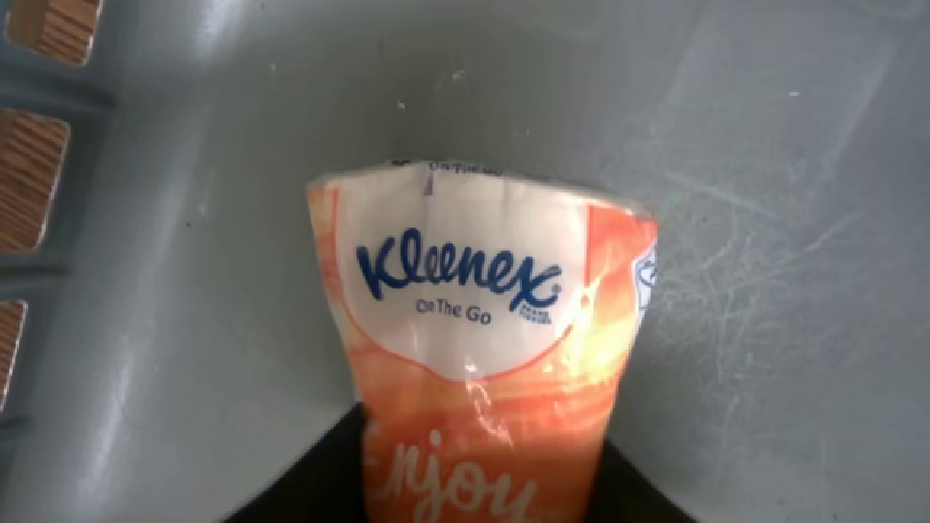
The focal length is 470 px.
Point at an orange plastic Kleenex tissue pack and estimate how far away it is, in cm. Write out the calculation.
Position in the image: (488, 263)
Edges: (343, 342), (632, 342)
Apparent size = 632 - 343 = 289 px
Physical size ≈ 4.3 cm
Depth = focal length · physical size / apparent size = 470 · 4.3 / 289 = 7.0 cm
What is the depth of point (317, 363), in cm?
10.4
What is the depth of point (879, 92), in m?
0.08
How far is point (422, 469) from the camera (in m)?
0.07
